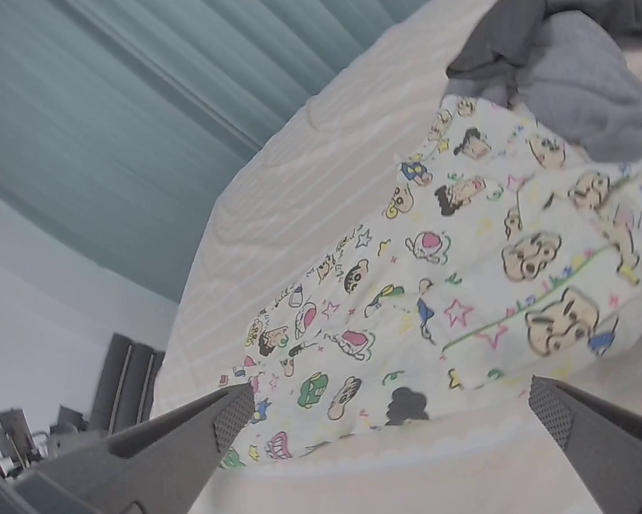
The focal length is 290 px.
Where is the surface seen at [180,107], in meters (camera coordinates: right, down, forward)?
(-0.784, -0.781, 1.437)

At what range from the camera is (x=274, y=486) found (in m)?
0.319

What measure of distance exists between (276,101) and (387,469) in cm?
160.6

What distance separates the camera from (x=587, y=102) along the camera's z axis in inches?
6.51

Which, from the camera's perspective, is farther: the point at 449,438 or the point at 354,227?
the point at 354,227

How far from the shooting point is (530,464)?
0.143m

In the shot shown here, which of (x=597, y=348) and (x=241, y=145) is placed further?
(x=241, y=145)

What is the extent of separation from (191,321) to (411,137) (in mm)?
824

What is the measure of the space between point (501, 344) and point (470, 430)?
75mm

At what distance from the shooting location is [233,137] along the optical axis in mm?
1575

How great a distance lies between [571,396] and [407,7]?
166.2 cm

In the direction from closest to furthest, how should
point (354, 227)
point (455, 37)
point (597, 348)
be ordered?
point (597, 348) < point (354, 227) < point (455, 37)

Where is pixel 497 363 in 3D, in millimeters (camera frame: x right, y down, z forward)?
(120, 77, 175)

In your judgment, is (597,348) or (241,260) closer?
(597,348)

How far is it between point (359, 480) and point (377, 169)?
43.9cm

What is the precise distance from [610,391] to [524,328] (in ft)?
0.246

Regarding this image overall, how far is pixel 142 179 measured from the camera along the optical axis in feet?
5.660

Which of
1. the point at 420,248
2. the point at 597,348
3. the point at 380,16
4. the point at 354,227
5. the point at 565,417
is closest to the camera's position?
the point at 565,417

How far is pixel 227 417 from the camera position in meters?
0.084

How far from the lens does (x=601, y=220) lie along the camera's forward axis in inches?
5.82

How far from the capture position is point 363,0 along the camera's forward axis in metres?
1.092

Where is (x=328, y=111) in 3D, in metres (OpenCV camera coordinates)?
(0.012, -0.470, 0.894)

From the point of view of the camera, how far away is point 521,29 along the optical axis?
0.676ft
